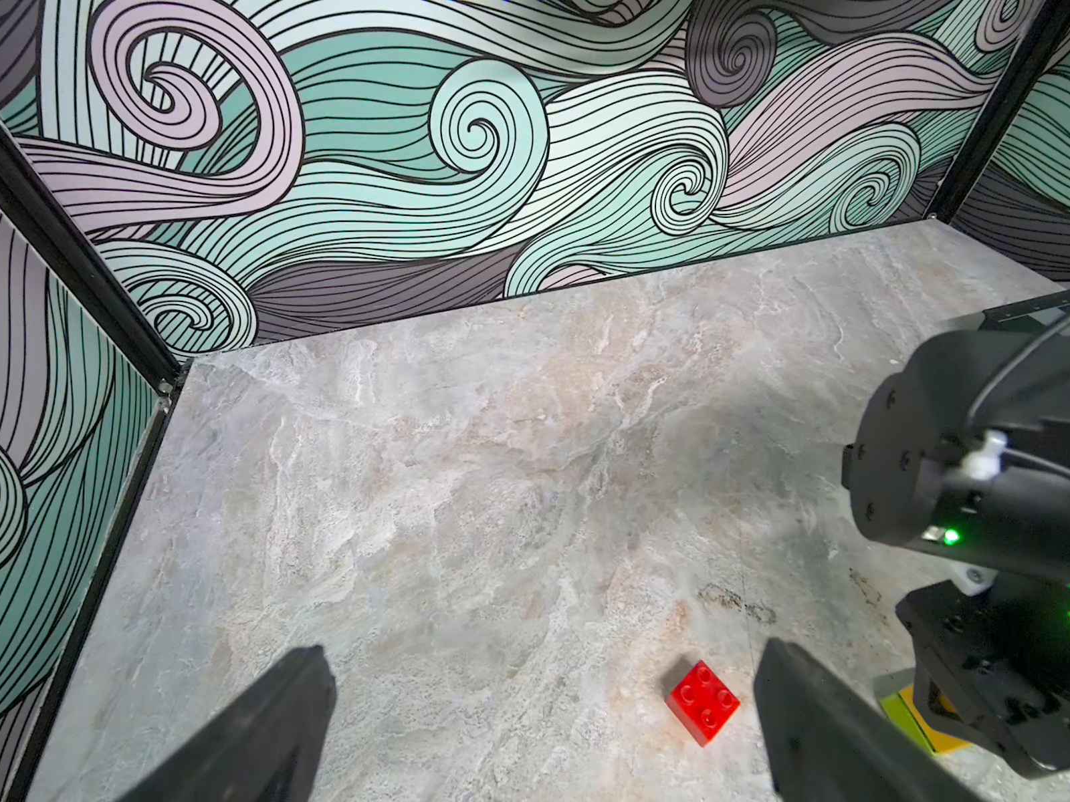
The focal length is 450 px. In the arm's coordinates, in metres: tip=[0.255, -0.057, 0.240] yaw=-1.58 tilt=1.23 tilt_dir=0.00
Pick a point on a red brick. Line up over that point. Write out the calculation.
Red brick: pixel (703, 700)
Where the gripper would land: (553, 797)
Offset right in the image ~ 0.097 m
Offset up in the image ~ 0.044 m
Image right, in the arm's axes = (cos(yaw), sin(yaw)) = (cos(-1.58), sin(-1.58)) = (-0.009, -1.000)
Image up, in the arm's axes = (-sin(yaw), cos(yaw)) = (1.000, -0.009)
Move = offset right * image right + offset up * image up = 0.097 * (-0.009, -1.000) + 0.044 * (1.000, -0.009) = (0.043, -0.097) m
Goal = tip + move = (0.255, -0.057) + (0.043, -0.097) = (0.298, -0.154) m
Distance to move = sqrt(0.043**2 + (-0.097)**2) = 0.106 m
Lined up before the move (within 0.02 m)? 0.106 >= 0.02, so no
